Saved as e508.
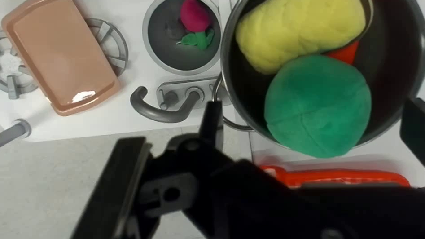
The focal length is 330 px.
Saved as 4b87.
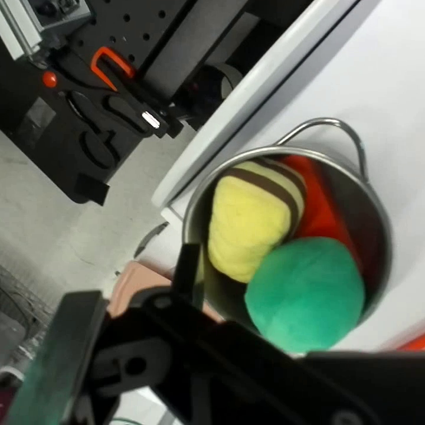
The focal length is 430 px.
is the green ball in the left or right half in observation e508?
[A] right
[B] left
[A] right
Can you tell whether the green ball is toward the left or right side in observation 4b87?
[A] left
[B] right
[B] right
